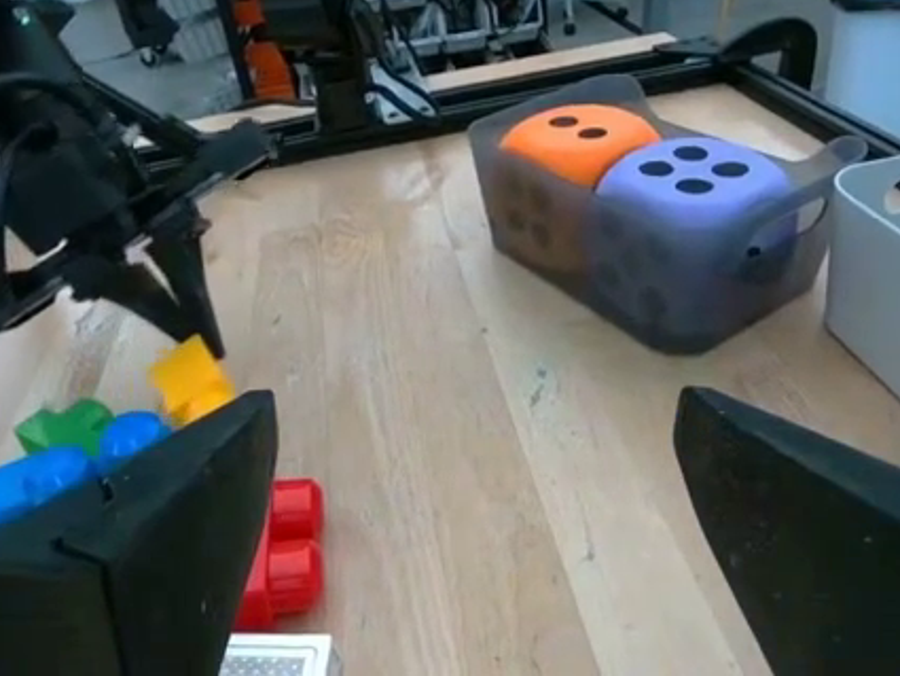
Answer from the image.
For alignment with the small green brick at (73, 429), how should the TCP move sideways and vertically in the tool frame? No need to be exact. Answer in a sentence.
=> Shift 7 in to the left and 5 in down.
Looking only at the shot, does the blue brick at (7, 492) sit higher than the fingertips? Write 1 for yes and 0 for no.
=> 0.
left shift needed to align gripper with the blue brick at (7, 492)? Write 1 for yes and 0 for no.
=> 1
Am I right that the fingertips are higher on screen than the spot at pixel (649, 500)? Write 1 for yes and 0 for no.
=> 1.
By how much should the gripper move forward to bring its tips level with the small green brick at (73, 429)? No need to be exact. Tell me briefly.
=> 8 in ahead.
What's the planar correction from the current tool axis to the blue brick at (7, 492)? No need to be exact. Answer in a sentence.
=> The alignment correction needed for the blue brick at (7, 492) in the tool frame is 7 in to the left and 5 in down.
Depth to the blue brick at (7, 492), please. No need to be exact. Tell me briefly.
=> Somewhere near 12 in.
